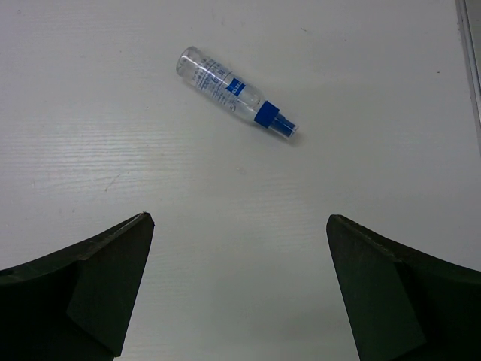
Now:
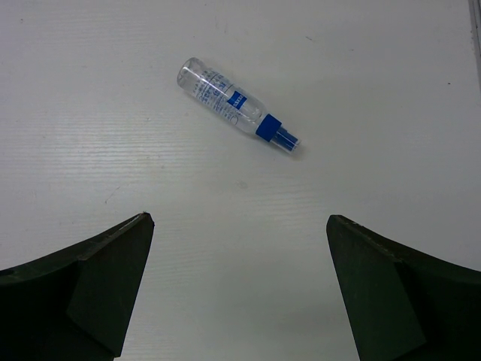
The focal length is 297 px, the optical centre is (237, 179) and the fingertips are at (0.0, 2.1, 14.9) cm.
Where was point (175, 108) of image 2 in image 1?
[174, 97]
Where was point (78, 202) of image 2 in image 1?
[78, 191]
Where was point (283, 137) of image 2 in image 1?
[281, 123]
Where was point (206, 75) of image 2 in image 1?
[205, 63]
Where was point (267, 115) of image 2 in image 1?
[265, 102]
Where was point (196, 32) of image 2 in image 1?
[194, 23]
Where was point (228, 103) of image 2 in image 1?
[227, 90]
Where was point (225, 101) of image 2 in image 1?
[223, 88]
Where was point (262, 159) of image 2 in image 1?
[261, 145]
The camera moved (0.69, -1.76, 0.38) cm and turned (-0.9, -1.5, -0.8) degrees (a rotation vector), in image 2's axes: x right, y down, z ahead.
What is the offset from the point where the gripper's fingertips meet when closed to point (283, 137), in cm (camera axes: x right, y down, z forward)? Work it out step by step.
Same point in image 1: (281, 123)
Lens distortion: small
With the camera's turn undone = (281, 123) rotated by (0.9, 1.5, 0.8) degrees = (290, 119)
Shift in y = 119 − 137 = -18 px
Pixels from centre = 119 − 179 = -60 px
Depth = (focal length × move down − pixels from centre × move ahead) ÷ shift = (297 × (-1.76) − (-60) × 0.38) ÷ (-18) = (-522.72 − (-22.8)) ÷ (-18) = -499.92 ÷ (-18) = 27.8 cm
Right of the camera = (x − centre x) × depth ÷ focal length = (283 − 237) × 27.8 ÷ 297 = 4.3 cm
Down from the camera = (y − centre y) × depth ÷ focal length = (137 − 179) × 27.8 ÷ 297 = -3.9 cm
Offset = (right, down, depth) − fingertips = (4.3, -3.9, 27.8) − (0.0, 2.1, 14.9) = (4.3, -6.0, 12.9) cm
Between the fingers? no
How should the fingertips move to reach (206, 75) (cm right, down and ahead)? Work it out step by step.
Same point in image 1: (205, 63)
Lens distortion: small
With the camera's turn undone = (205, 63) rotated by (0.9, 1.5, 0.8) degrees = (214, 57)
Shift in y = 57 − 75 = -18 px
Pixels from centre = 57 − 179 = -122 px
Depth = (focal length × move down − pixels from centre × move ahead) ÷ shift = (297 × (-1.76) − (-122) × 0.38) ÷ (-18) = (-522.72 − (-46.36)) ÷ (-18) = -476.36 ÷ (-18) = 26.5 cm
Right of the camera = (x − centre x) × depth ÷ focal length = (206 − 237) × 26.5 ÷ 297 = -2.8 cm
Down from the camera = (y − centre y) × depth ÷ focal length = (75 − 179) × 26.5 ÷ 297 = -9.3 cm
Offset = (right, down, depth) − fingertips = (-2.8, -9.3, 26.5) − (0.0, 2.1, 14.9) = (-2.8, -11.4, 11.6) cm
Between the fingers? no
